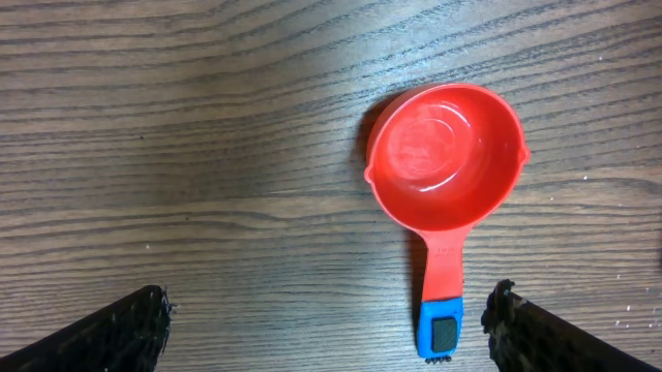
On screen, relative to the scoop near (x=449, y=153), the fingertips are lower.
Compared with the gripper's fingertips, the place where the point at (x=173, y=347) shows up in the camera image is lower.
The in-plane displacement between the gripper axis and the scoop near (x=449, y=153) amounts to 6 cm to the right and 2 cm up.
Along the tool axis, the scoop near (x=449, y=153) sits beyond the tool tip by 8 cm.
